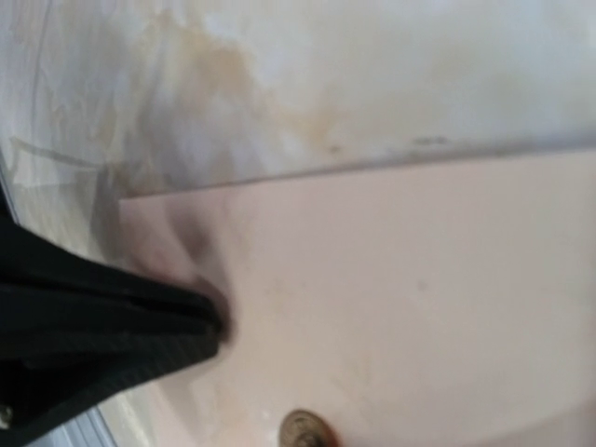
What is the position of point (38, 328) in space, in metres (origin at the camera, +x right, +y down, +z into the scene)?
(-0.052, 0.021, 0.089)

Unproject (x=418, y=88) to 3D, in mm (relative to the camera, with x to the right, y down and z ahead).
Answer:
(19, -21, 69)

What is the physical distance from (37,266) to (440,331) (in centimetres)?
8.5

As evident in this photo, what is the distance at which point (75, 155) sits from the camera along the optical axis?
194 millimetres

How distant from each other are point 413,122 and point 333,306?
1.44 inches

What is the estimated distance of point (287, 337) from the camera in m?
0.099

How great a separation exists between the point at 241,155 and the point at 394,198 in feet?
0.138

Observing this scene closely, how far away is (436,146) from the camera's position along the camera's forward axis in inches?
2.69

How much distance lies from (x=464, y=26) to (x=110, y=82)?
0.431 feet

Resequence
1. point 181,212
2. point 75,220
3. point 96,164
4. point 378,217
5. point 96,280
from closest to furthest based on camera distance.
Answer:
point 378,217
point 96,280
point 181,212
point 96,164
point 75,220

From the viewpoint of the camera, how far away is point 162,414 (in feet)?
0.515

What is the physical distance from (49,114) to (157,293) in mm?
165

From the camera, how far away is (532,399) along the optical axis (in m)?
0.060

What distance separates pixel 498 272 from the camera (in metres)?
0.062

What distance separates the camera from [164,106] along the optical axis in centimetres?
12.9

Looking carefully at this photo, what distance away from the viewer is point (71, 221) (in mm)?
209

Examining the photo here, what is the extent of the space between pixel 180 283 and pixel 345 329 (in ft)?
0.203

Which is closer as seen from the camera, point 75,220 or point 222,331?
point 222,331

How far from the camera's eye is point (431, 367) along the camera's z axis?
0.237 ft

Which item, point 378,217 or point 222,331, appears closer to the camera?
point 378,217

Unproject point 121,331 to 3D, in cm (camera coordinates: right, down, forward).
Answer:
(-3.6, 2.3, 9.6)

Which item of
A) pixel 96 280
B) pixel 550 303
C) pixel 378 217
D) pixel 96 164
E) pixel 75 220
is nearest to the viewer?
pixel 550 303

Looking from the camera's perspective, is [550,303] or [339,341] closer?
[550,303]
